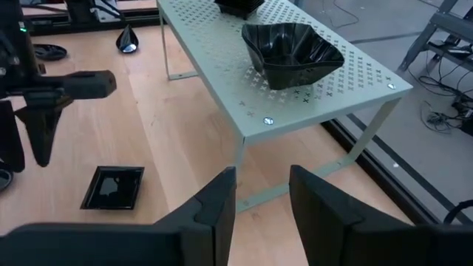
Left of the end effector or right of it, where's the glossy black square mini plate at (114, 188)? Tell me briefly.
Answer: Left!
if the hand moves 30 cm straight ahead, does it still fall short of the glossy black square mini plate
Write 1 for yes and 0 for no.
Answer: 0
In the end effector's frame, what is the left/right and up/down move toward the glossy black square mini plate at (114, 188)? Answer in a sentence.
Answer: Move 17.4 cm left and 12.2 cm down.
